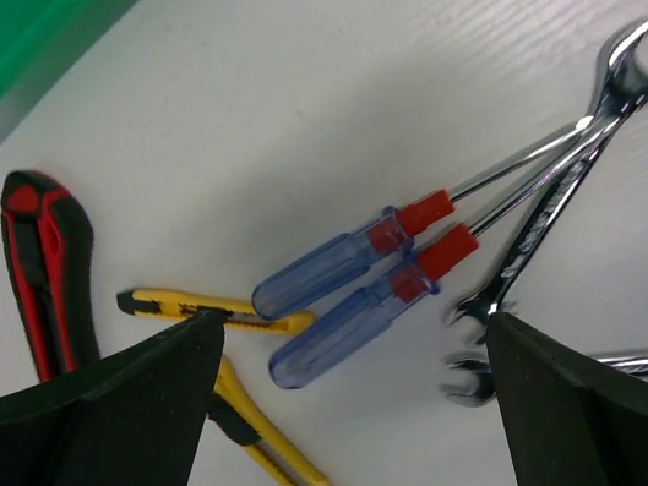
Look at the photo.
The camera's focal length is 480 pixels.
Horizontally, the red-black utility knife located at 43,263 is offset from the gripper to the left.
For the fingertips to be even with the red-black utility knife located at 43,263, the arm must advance 2.7 inches.
